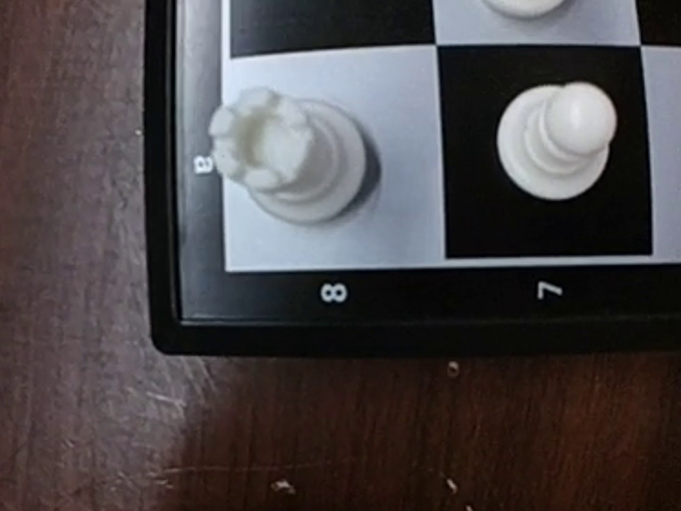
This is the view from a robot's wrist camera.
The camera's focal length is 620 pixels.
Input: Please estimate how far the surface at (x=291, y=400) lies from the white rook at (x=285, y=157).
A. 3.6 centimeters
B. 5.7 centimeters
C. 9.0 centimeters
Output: B
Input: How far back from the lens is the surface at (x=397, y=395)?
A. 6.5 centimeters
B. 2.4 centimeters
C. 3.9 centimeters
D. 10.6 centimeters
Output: D
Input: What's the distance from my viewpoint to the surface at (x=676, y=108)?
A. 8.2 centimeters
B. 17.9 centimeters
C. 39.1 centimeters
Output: A
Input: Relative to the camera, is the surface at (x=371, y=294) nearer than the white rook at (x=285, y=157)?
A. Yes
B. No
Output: B
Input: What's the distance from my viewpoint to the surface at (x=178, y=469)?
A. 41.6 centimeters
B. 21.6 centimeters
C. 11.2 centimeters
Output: C
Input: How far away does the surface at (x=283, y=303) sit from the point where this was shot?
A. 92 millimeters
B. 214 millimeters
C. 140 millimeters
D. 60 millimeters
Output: A
